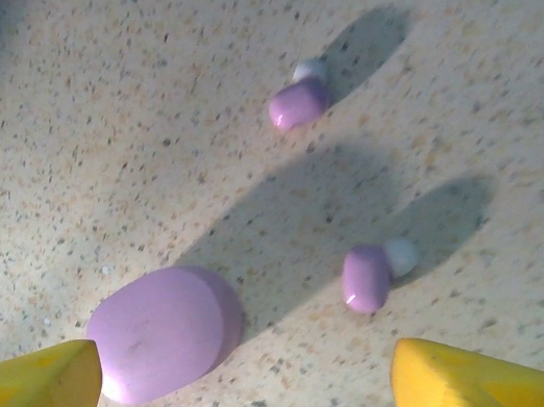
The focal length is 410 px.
Determine the axial distance between the fingertips and the purple case seen at (x=163, y=333). Measure in meters.
Answer: 0.036 m.
quick check: the purple case seen at (x=163, y=333) left or right of the tool tip
Answer: Left.
